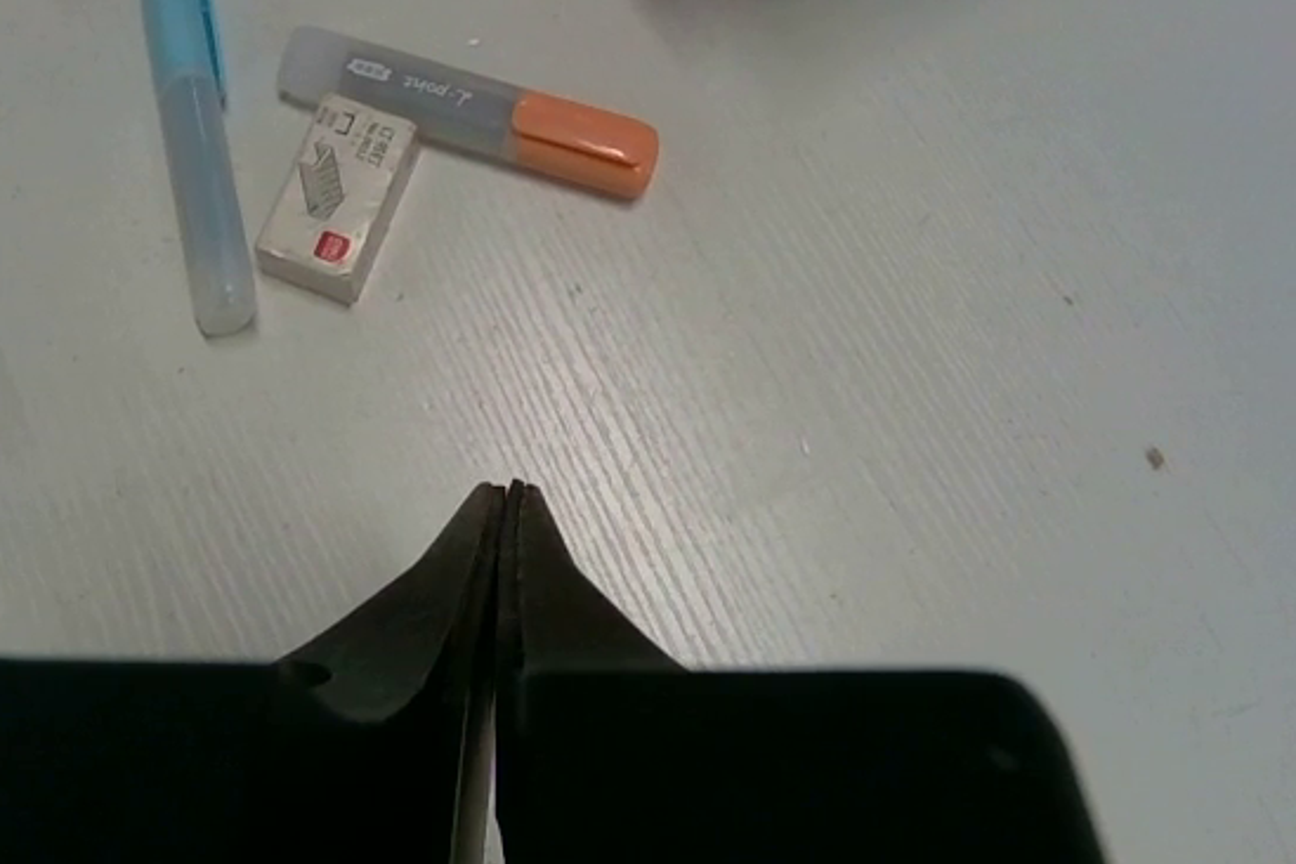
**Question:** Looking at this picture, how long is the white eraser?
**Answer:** Roughly 0.056 m at its longest.

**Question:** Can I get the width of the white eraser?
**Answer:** About 0.031 m across.

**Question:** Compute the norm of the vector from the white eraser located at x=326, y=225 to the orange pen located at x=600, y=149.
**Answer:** That's roughly 0.084 m.

